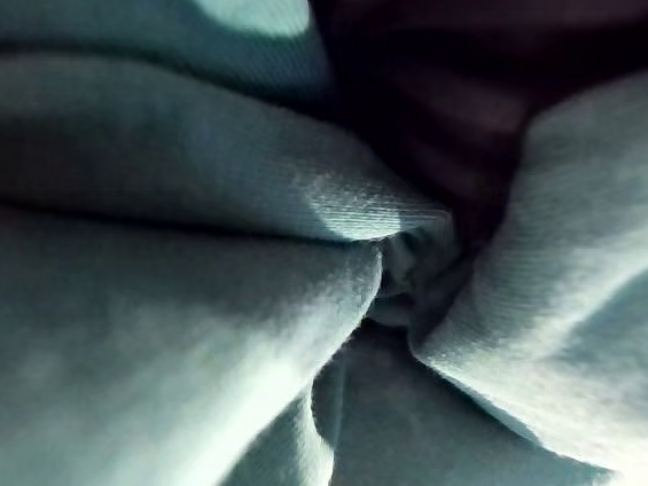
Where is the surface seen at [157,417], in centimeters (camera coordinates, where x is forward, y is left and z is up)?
(4.5, 2.1, -2.2)

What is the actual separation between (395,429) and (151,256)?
0.221ft

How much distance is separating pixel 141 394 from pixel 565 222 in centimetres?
6.1

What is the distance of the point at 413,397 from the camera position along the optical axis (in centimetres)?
8.5

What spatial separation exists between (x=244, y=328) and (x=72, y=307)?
0.072 feet

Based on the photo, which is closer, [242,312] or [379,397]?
[242,312]

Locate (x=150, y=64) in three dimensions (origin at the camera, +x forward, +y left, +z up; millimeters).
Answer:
(50, 24, 25)

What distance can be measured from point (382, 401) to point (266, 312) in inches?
1.94

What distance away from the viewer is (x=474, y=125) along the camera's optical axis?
0.062 m

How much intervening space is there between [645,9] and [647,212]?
26mm

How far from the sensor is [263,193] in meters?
0.055

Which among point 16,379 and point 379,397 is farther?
point 379,397

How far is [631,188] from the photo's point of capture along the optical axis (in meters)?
0.041

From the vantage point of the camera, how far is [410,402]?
84 millimetres

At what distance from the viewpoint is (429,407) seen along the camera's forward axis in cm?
8.3

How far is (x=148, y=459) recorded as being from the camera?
0.134 feet

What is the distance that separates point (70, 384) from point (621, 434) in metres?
0.089

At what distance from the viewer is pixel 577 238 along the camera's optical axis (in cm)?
4.5

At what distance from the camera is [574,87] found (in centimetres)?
5.0

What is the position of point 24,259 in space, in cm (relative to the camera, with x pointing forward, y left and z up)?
(4.8, 4.0, -0.2)
